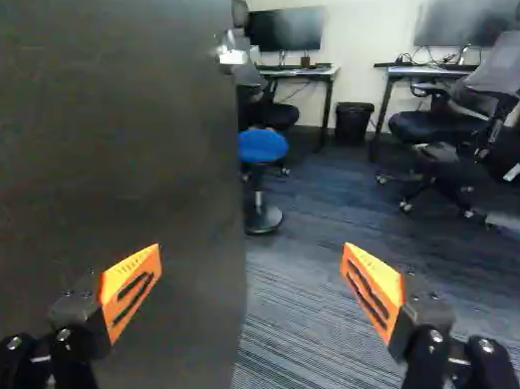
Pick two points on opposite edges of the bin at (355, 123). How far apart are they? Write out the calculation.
True size ≈ 32.9 cm
Edges: (336, 123), (368, 124)
Apparent size = √((368 − 336)² + (124 − 123)²) = 32 px
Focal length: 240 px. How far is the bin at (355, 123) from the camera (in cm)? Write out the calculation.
Depth = focal length × true size / apparent size = 240 × 32.9 / 32 = 246.8 cm
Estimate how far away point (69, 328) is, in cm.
10.6
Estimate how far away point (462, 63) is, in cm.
205.8
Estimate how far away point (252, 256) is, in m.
1.32
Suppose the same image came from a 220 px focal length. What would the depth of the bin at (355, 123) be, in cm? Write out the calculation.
Depth = focal length × true size / apparent size = 220 × 32.9 / 32 = 226.2 cm
